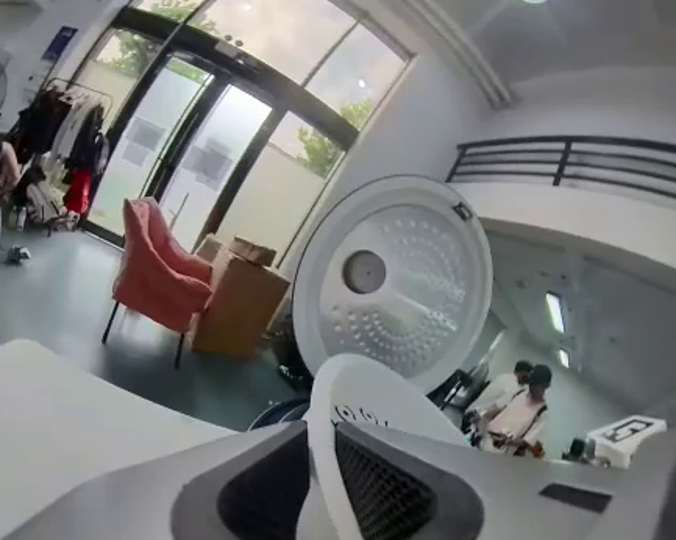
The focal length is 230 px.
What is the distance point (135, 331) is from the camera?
1299 mm

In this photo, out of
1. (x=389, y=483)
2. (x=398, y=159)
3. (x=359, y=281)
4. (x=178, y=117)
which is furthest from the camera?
(x=398, y=159)

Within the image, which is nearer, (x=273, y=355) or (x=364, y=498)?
(x=364, y=498)

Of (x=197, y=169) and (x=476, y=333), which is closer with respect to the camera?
(x=476, y=333)

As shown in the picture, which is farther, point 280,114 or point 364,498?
point 280,114

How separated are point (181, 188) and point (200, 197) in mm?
261

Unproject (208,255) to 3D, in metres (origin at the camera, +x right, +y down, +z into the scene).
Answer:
(-1.353, -0.185, 2.288)

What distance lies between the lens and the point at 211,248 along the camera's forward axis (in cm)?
230.5

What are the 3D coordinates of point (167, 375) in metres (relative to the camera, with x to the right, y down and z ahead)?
(-1.071, 0.635, 1.170)

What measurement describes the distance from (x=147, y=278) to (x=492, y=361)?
18.329 ft

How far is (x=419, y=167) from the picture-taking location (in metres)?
3.171

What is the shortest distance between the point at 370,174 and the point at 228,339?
2531 millimetres

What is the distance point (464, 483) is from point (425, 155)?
3.734 m

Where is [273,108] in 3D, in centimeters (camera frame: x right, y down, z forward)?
(-77.5, -208.7, 271.4)

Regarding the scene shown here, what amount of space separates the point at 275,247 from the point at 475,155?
10.390 ft

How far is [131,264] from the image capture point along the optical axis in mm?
1108

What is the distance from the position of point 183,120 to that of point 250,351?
9.214 feet

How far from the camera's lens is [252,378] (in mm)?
1703

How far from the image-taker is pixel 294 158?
9.830 feet

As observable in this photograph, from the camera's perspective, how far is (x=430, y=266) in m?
0.277

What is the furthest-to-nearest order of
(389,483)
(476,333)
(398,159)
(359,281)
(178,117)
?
(398,159)
(178,117)
(476,333)
(359,281)
(389,483)

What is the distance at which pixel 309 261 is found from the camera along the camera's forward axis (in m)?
0.212

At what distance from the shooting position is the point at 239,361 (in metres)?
1.823
